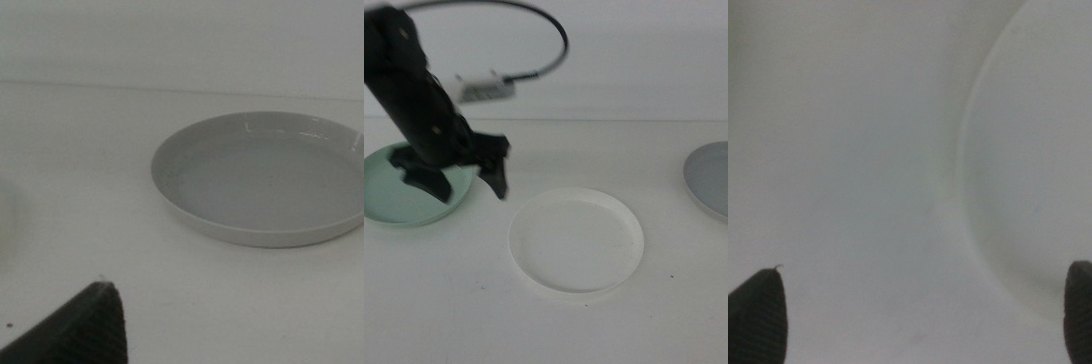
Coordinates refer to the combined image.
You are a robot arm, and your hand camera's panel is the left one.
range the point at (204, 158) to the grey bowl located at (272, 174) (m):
0.061
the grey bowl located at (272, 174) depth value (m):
0.479
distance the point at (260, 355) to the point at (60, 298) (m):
0.124
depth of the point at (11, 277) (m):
0.390
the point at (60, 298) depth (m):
0.371
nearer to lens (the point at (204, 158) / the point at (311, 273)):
point at (311, 273)
